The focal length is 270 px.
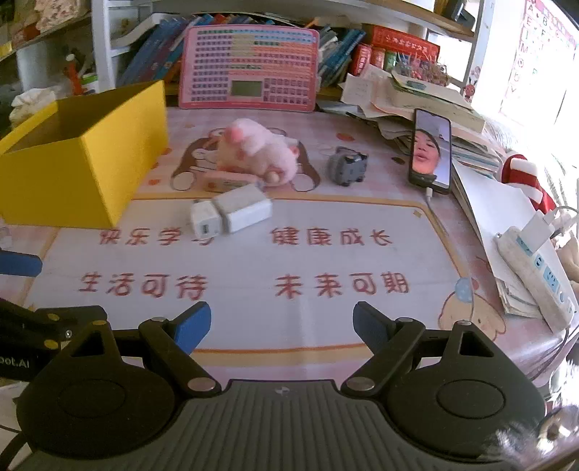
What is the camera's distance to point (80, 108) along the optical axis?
33.4 centimetres

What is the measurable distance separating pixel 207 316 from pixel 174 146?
37.4 cm

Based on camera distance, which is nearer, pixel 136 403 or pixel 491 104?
pixel 136 403

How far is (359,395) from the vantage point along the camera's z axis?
5.3cm

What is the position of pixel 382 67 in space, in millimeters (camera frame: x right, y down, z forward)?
(293, -491, 612)

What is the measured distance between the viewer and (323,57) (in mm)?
560

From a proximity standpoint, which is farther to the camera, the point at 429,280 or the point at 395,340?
the point at 429,280

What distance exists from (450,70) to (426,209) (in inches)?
20.50

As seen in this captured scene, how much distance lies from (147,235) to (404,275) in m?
0.274

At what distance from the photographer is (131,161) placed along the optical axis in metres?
0.294

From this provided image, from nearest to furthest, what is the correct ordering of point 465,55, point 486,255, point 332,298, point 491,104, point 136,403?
point 136,403 → point 332,298 → point 486,255 → point 465,55 → point 491,104

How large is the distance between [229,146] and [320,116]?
338 millimetres

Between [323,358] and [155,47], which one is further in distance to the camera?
[155,47]

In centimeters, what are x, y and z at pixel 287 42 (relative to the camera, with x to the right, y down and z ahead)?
(1.9, -45.1, 49.3)

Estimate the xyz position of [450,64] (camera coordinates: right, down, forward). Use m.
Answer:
(0.468, -0.484, 0.511)

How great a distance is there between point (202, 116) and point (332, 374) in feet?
1.715

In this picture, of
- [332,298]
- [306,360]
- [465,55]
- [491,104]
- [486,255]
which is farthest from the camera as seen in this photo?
[491,104]

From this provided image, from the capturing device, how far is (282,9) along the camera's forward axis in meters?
0.569

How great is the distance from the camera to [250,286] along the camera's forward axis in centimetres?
23.8

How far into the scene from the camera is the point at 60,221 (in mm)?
256

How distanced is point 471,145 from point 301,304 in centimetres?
46.6

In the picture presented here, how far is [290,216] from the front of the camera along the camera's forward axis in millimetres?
307

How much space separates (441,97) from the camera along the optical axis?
0.410 m
